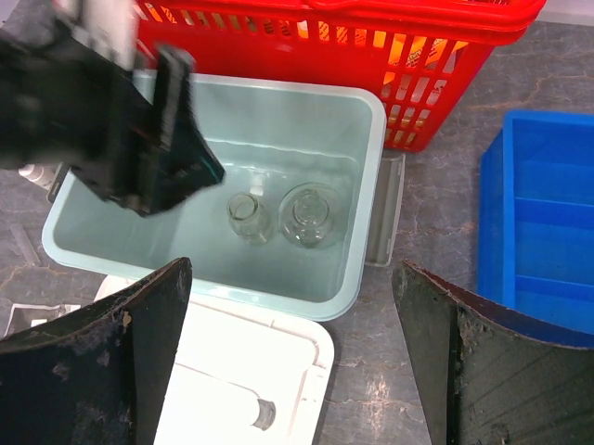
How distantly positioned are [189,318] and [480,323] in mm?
398

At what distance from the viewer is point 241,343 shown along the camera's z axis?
1.363ft

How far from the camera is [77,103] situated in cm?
18.0

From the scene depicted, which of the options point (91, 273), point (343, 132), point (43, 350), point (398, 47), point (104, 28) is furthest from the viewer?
point (91, 273)

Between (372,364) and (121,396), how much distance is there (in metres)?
0.347

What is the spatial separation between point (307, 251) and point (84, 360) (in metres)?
0.370

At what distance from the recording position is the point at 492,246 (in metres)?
0.374

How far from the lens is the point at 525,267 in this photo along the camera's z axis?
15.84 inches

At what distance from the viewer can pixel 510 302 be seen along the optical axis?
318 millimetres

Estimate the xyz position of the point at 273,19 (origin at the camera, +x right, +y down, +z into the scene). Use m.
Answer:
(-0.018, -0.167, 0.295)

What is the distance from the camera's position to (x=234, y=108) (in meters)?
0.393

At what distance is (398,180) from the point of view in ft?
1.039

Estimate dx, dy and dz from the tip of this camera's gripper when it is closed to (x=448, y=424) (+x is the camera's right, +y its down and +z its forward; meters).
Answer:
(0.044, 0.037, -0.051)

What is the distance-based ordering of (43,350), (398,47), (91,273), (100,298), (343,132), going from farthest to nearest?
1. (91,273)
2. (100,298)
3. (343,132)
4. (398,47)
5. (43,350)

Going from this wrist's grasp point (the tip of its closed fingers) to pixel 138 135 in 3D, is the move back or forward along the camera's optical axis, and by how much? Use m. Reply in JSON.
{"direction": "forward", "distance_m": 0.057}

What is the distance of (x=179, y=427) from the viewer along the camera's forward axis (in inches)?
15.51

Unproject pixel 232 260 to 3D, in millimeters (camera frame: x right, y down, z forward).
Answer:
(-78, 45, 449)

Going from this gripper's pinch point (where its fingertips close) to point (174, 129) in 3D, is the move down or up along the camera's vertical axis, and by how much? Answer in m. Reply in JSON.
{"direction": "up", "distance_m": 0.073}

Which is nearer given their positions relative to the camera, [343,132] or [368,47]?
[368,47]

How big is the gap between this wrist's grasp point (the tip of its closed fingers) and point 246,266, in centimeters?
30.3

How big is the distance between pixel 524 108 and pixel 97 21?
1.632 ft

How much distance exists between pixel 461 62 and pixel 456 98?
0.051m

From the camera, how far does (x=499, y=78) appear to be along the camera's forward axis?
0.490 metres

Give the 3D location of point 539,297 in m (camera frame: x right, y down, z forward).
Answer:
(0.264, 0.079, 0.388)

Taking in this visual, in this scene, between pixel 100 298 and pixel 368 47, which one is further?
pixel 100 298

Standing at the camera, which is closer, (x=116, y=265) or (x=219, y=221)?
(x=116, y=265)

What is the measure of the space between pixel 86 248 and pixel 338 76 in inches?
11.83
